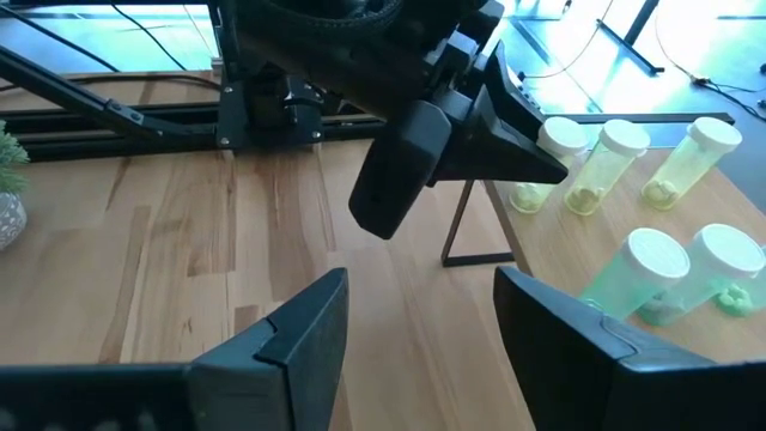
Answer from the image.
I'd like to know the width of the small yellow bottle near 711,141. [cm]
Roughly 2.4 centimetres.
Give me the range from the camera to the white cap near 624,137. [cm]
22.9 centimetres from the camera.
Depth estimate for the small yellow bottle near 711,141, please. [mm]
Maybe 236 millimetres.
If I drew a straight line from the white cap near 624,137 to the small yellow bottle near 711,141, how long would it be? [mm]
Somewhere around 59 millimetres.
